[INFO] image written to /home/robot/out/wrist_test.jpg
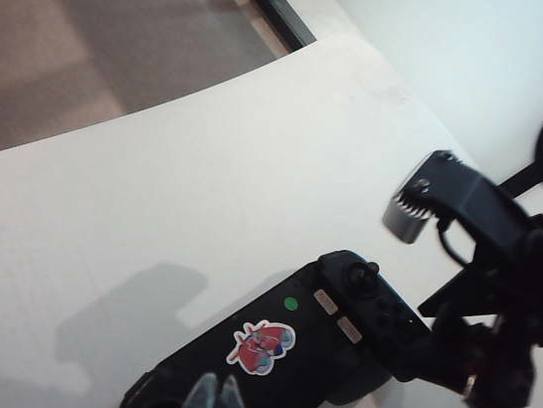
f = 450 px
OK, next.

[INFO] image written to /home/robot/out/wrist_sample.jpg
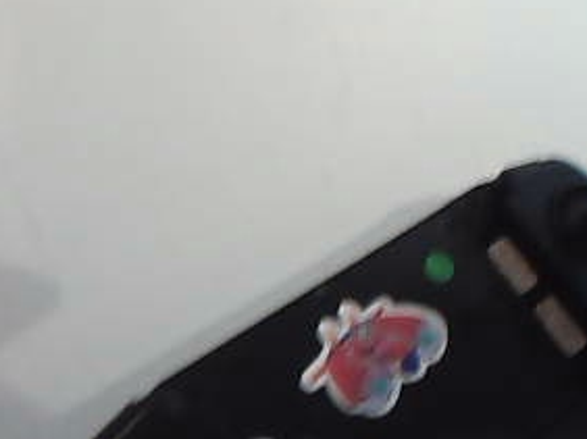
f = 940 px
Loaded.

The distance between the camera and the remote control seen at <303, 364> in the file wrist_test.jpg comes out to 297 mm.
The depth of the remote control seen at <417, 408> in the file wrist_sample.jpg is 297 mm.
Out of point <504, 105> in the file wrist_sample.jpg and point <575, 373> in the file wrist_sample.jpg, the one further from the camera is point <504, 105> in the file wrist_sample.jpg.
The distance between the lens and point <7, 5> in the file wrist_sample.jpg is 337 mm.
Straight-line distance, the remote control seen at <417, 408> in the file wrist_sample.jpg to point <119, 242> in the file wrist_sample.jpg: 111 mm.
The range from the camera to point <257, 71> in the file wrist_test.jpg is 470 mm.
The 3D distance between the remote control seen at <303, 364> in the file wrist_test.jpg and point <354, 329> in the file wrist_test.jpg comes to 48 mm.
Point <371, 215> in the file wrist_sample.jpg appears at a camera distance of 353 mm.
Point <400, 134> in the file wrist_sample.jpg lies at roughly 369 mm from the camera.
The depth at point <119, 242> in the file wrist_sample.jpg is 321 mm.
